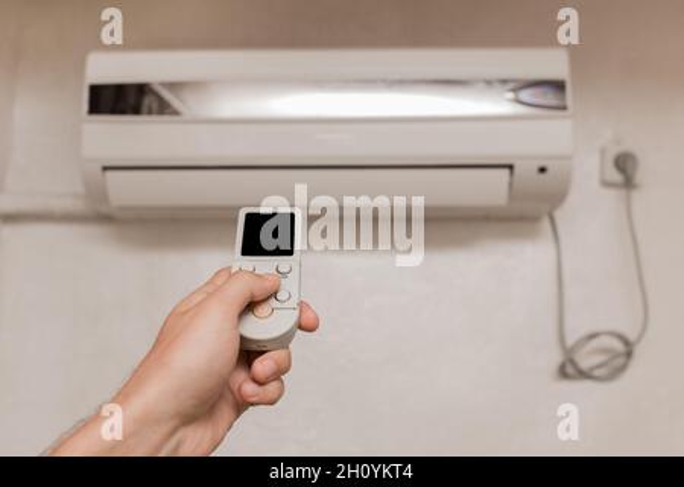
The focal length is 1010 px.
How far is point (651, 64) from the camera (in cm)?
183.7
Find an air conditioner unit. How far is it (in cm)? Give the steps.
Position in the image: (329, 127)
Edge pixels: (82, 131), (570, 127)
Span in pixels = sqrt((570 - 82)**2 + (131 - 127)**2) = 488 px
Actual span ~ 80.0 cm
Depth = focal length * actual span / span in pixels = 1010 * 80.0 / 488 = 165.6 cm
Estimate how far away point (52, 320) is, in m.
1.814
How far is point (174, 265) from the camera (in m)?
1.819
